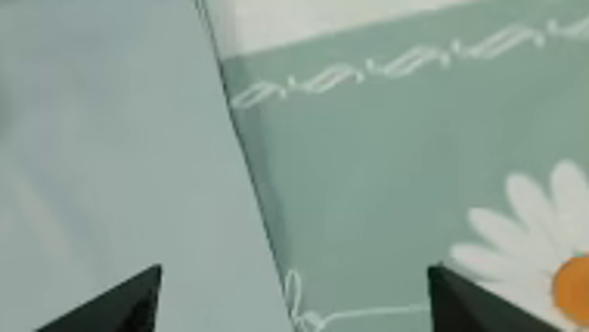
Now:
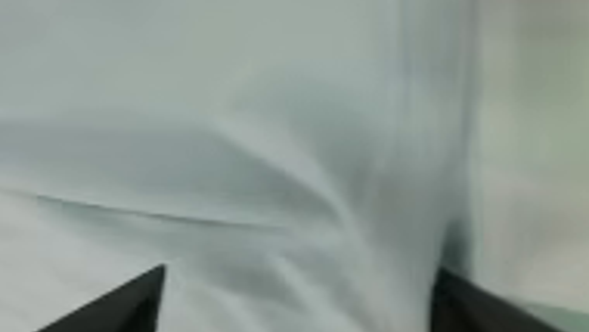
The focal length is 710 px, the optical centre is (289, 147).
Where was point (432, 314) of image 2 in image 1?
on the gripper
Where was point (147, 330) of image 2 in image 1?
on the gripper
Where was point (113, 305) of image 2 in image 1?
on the gripper
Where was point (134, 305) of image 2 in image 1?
on the gripper
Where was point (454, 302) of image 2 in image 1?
on the gripper
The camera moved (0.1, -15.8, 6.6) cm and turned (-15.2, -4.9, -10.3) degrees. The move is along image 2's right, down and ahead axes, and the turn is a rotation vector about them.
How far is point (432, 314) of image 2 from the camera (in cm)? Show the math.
In image 1: it moves with the camera, so can't triangulate
Depth ≈ 19.0 cm
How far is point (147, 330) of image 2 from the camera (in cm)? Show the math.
In image 1: it moves with the camera, so can't triangulate
Depth ≈ 17.9 cm
